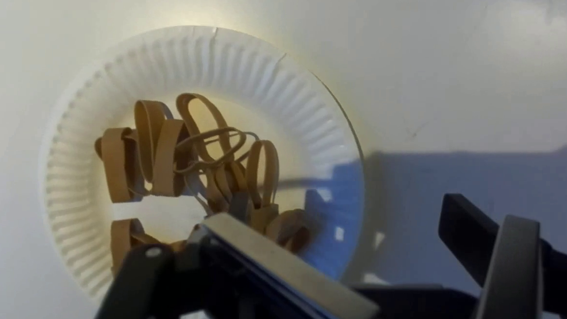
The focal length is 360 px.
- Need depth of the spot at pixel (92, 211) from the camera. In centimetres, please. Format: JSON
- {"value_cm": 26.6}
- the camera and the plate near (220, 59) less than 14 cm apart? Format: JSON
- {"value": false}
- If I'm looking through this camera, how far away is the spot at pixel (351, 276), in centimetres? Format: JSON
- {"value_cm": 26.5}
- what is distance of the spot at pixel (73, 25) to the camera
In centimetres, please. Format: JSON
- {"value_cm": 24.6}
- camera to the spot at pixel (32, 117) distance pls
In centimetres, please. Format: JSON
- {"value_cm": 25.7}
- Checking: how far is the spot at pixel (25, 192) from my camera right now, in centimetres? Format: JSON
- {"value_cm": 26.7}
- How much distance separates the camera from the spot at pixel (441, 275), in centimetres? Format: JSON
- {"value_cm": 26.2}
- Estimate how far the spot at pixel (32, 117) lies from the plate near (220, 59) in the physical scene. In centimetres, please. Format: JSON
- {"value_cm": 14.6}
